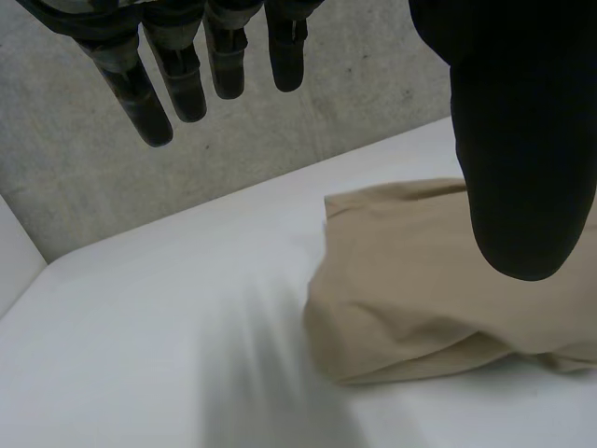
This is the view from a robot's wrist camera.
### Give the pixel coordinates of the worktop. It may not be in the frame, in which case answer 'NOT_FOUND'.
(141, 355)

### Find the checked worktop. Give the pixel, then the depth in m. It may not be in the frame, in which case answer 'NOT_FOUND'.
NOT_FOUND

